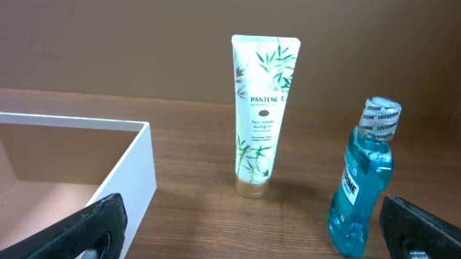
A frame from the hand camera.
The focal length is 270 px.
Tapping the blue bottle at pixel x=367, y=173 on its right edge sends it which way, away from the centre or toward the centre of the image?
toward the centre
Working right-to-left across the frame, which of the blue bottle at pixel x=367, y=173 and the white tube gets handled last, the blue bottle at pixel x=367, y=173 or the white tube?
the white tube
